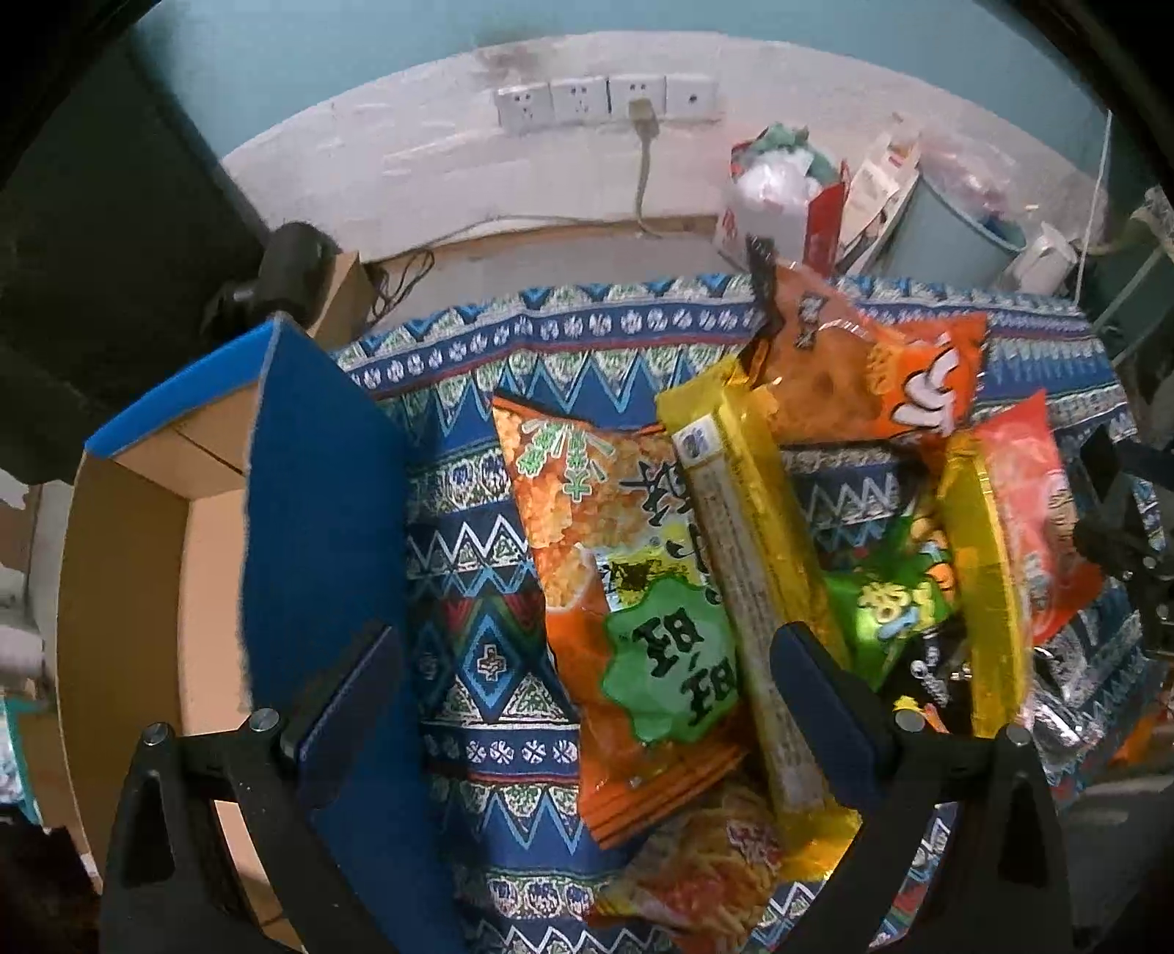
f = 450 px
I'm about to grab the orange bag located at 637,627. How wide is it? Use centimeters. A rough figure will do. approx. 6 cm
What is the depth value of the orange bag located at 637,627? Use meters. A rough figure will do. approx. 0.14 m
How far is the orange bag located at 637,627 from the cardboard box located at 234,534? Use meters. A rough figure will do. approx. 0.27 m
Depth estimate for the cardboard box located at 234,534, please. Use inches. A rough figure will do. approx. 9 in
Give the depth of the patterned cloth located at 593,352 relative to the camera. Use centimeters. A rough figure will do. approx. 23 cm
